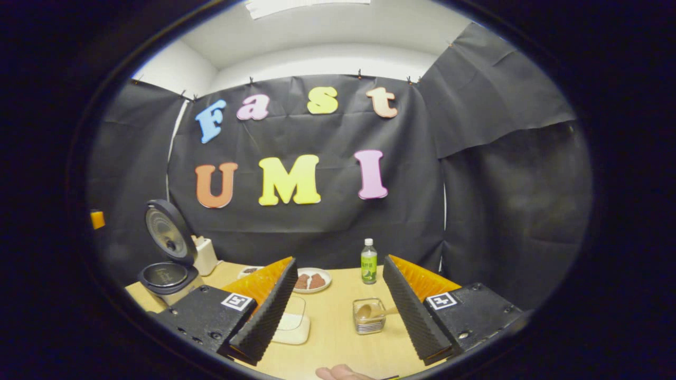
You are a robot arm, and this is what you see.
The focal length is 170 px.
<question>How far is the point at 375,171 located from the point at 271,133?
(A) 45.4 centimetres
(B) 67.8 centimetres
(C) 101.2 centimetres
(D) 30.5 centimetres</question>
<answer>(B)</answer>
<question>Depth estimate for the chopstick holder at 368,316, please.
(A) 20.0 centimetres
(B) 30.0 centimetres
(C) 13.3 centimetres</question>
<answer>(B)</answer>
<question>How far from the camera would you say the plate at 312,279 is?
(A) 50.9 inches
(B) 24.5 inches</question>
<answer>(B)</answer>
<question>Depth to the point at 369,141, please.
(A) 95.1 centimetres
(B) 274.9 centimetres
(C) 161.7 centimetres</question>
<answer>(A)</answer>
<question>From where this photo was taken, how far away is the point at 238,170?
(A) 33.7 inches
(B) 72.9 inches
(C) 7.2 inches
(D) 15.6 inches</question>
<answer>(A)</answer>
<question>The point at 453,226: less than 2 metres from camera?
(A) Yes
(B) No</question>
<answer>(A)</answer>
